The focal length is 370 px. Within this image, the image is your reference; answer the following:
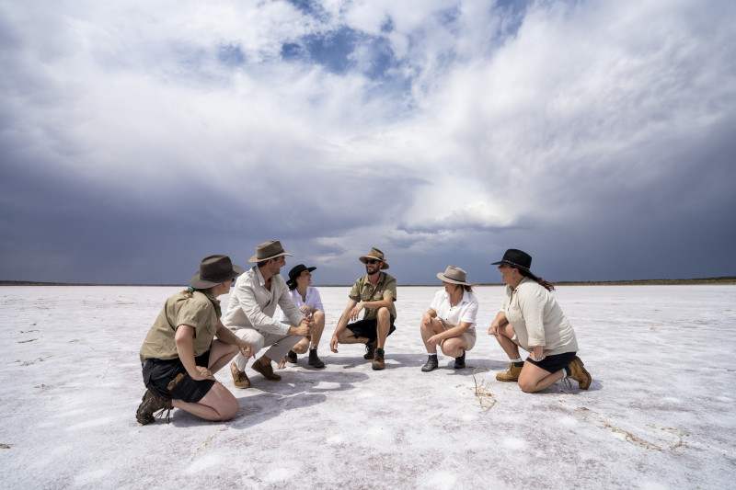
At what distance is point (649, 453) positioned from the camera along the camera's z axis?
2564 millimetres

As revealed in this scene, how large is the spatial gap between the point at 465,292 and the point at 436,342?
29.7 inches

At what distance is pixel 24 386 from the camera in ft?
13.7

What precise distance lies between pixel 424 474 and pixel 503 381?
2416 mm

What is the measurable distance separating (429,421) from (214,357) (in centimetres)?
211

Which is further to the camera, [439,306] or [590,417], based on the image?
[439,306]

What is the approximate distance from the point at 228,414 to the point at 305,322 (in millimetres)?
1228

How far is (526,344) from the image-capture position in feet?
13.2

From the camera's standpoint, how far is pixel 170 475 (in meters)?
2.31

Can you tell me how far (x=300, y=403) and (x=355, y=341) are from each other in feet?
6.26

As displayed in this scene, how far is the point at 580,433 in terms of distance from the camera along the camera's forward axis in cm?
289

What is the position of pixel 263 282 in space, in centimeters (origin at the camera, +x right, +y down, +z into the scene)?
(-129, 46, 459)

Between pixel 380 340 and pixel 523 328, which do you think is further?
pixel 380 340

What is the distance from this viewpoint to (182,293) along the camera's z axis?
3166 millimetres

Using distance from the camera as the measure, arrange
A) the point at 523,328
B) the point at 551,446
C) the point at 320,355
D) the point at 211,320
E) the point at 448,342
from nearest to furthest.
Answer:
the point at 551,446 → the point at 211,320 → the point at 523,328 → the point at 448,342 → the point at 320,355

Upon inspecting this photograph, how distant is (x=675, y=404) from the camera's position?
3.52 metres

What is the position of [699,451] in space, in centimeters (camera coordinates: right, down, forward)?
(232, 145, 261)

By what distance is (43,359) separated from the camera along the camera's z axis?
17.7 feet

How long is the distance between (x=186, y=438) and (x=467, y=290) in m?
3.59

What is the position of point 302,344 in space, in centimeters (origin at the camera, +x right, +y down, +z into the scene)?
(-81, 122, 459)

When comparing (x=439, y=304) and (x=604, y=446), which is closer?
(x=604, y=446)

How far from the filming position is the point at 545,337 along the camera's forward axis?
3.69m

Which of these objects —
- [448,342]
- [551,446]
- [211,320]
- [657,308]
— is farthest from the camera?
[657,308]
